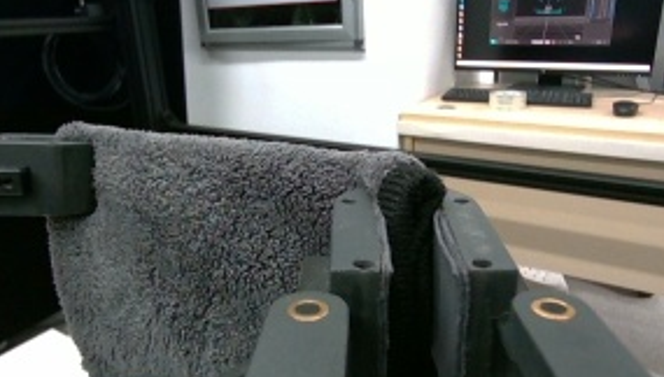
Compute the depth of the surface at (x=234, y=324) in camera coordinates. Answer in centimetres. 13 centimetres.
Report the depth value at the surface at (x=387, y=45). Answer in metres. 1.41 metres.
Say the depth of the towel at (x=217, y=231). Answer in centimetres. 14 centimetres.
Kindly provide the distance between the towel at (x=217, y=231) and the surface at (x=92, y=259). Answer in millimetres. 61 millimetres.
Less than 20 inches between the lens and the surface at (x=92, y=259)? Yes.
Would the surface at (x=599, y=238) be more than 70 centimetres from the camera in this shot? Yes.
